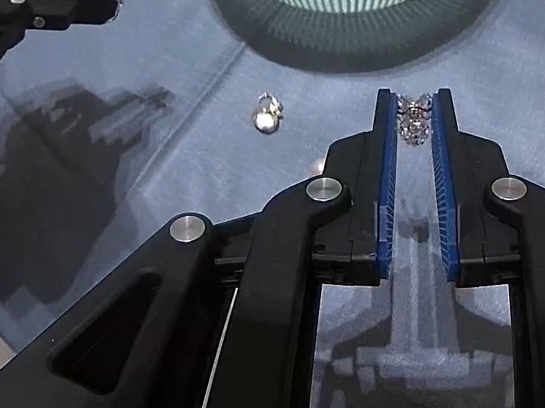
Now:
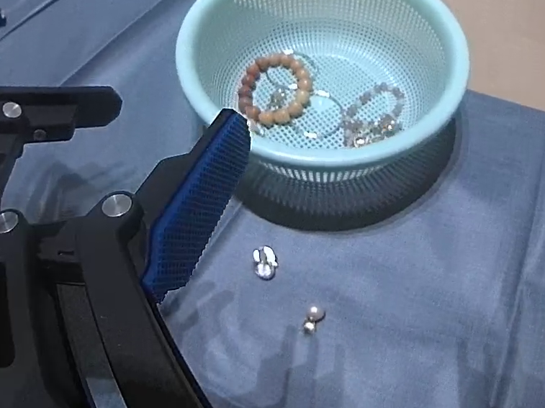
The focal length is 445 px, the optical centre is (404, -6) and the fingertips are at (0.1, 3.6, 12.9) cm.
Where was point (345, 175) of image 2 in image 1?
out of view
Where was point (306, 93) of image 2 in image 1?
out of view
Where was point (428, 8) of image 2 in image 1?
out of view
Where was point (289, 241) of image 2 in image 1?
[299, 86]
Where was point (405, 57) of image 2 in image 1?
out of view
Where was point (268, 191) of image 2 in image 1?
[279, 28]
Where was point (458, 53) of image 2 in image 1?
out of view
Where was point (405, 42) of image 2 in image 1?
out of view
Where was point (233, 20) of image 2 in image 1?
out of view
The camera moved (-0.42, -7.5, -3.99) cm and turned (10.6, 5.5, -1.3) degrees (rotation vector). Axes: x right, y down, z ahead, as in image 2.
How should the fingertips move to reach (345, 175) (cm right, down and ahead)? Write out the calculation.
Same point in image 1: out of view, so can't triangulate
Estimated depth ~ 27.6 cm
Right of the camera ~ -3.9 cm
Down from the camera ~ 12.1 cm
From the fingertips = (right, down, depth) - fingertips = (-3.9, 12.1, 27.6) - (0.1, 3.6, 12.9) = (-4.0, 8.5, 14.7) cm
Between the fingers? no
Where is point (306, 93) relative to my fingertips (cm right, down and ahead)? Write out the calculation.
Same point in image 1: out of view, so can't triangulate
Estimated depth ~ 34.5 cm
Right of the camera ~ -7.9 cm
Down from the camera ~ 8.0 cm
From the fingertips = (right, down, depth) - fingertips = (-7.9, 8.0, 34.5) - (0.1, 3.6, 12.9) = (-8.0, 4.4, 21.6) cm
Between the fingers? no
